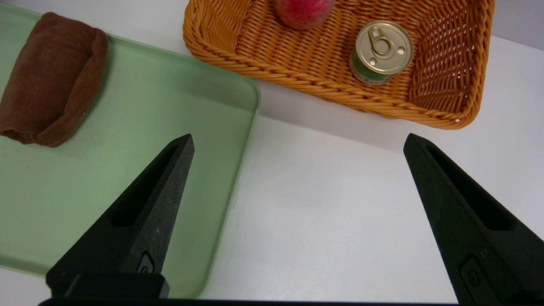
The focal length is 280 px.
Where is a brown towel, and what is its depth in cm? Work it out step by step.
Position in the image: (52, 90)
Endpoints: (31, 143), (79, 21)
Apparent span = sqrt((79 - 31)^2 + (143 - 21)^2) = 131 px
Actual span: about 13.2 cm
Depth = focal length * actual span / apparent span = 280 * 13.2 / 131 = 28.2 cm
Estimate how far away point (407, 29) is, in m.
0.358
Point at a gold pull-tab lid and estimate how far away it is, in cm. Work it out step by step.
Position in the image: (376, 34)
Endpoints: (369, 30), (388, 53)
Apparent span = sqrt((388 - 369)^2 + (53 - 30)^2) = 30 px
Actual span: about 3.4 cm
Depth = focal length * actual span / apparent span = 280 * 3.4 / 30 = 31.7 cm
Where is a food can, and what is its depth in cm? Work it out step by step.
Position in the image: (382, 53)
Endpoints: (370, 84), (394, 22)
Apparent span = sqrt((394 - 370)^2 + (84 - 22)^2) = 66 px
Actual span: about 7.3 cm
Depth = focal length * actual span / apparent span = 280 * 7.3 / 66 = 31.0 cm
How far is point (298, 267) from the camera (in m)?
0.306
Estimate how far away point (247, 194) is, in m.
0.316
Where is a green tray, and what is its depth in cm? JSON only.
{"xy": [171, 97], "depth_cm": 32.6}
